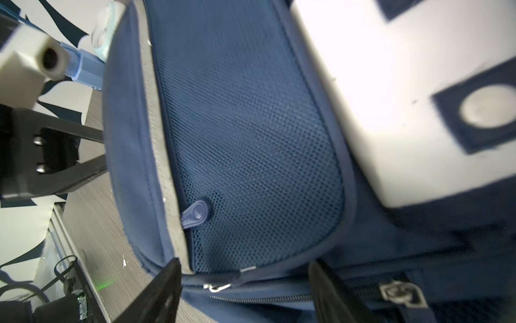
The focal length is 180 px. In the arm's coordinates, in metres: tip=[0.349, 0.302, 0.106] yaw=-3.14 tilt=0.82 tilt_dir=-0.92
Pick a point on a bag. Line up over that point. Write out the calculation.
Bag: pixel (224, 130)
Going straight down, the gripper lands at: (246, 266)
Gap right in the image ≈ -0.007 m
Gap up in the image ≈ 0.066 m
Image right, in the arm's axes = (cos(yaw), sin(yaw)) = (cos(-3.14), sin(-3.14)) = (-1.000, -0.002)
Image up, in the arm's axes = (-sin(yaw), cos(yaw)) = (0.002, -1.000)
Move = gap right × image right + gap up × image up = -0.007 × (-1.000, -0.002) + 0.066 × (0.002, -1.000) = (0.007, -0.066) m
New position = tip + move = (0.349, 0.302) + (0.007, -0.066) = (0.356, 0.236) m
Length of the move = √(0.007² + (-0.066)²) = 0.066 m
Lined up before the move (within 0.02 m)? 0.066 ≥ 0.02, so no
